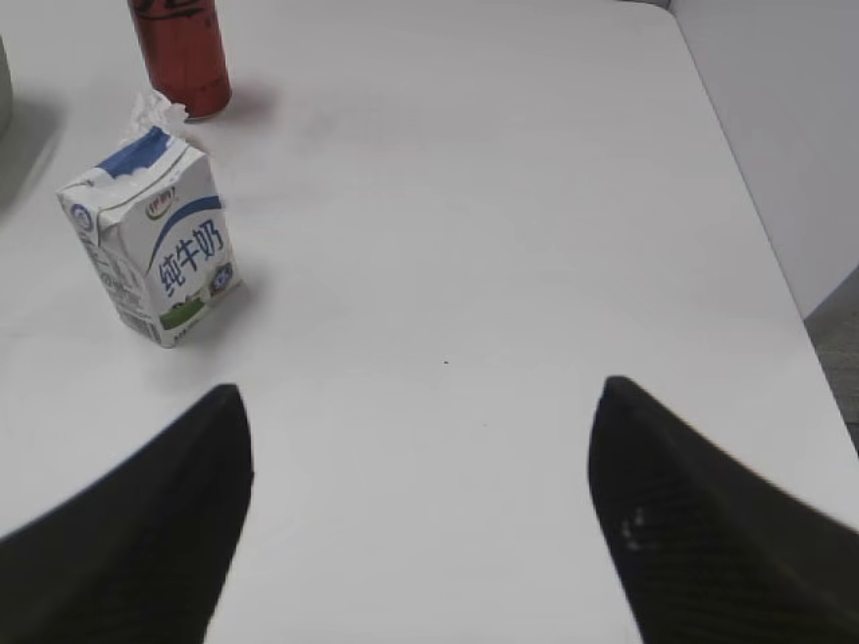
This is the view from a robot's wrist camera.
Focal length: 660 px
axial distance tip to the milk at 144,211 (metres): 0.226
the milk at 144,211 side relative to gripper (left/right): left
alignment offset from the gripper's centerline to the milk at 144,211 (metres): left 0.138, then down 0.025
